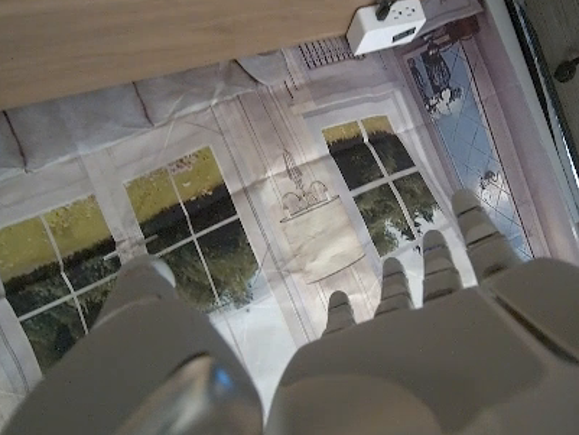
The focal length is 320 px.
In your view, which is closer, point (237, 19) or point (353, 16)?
point (237, 19)

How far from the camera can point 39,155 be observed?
0.577 meters

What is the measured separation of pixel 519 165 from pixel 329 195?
46.4 centimetres

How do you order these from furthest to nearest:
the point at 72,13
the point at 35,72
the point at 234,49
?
the point at 234,49 → the point at 35,72 → the point at 72,13

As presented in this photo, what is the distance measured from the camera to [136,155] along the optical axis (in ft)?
1.927

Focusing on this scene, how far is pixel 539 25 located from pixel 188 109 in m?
1.748

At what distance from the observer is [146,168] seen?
583 millimetres

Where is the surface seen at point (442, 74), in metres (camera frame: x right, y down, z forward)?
(0.344, -0.293, 0.683)

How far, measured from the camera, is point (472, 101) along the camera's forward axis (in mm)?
676

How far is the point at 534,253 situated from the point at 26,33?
93.0cm

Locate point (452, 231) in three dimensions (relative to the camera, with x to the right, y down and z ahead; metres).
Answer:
(0.321, 0.026, 0.584)

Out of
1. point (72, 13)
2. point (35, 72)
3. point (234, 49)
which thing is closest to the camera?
point (72, 13)

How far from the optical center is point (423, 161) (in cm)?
64.0

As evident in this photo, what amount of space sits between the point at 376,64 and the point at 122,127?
49.3cm

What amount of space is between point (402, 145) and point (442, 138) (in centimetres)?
11.4

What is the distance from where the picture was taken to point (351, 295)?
52.6 centimetres

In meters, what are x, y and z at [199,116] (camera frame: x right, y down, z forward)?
(-0.148, -0.159, 0.597)

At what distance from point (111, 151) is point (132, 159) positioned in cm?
3.3

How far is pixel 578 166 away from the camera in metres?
1.418

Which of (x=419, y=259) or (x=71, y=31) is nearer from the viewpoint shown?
(x=71, y=31)

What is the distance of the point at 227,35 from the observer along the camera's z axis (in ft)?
1.850

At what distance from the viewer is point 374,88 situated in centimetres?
66.0

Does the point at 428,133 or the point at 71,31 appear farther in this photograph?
the point at 428,133
